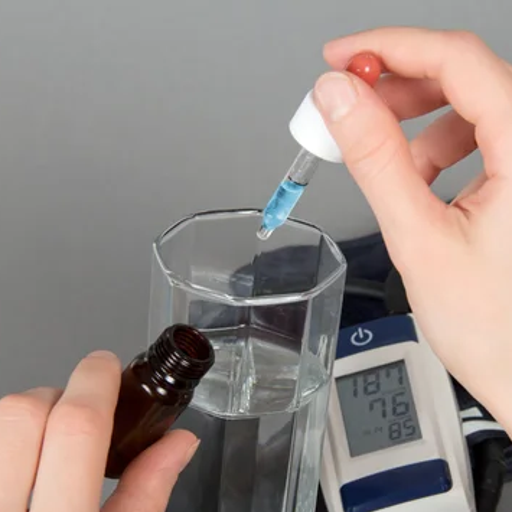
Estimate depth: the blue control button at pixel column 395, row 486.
67.0 centimetres
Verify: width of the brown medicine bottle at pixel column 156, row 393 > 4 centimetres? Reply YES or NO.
NO
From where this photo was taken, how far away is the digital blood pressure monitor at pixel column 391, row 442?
68.5 centimetres
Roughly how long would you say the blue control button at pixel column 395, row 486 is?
5.2 centimetres
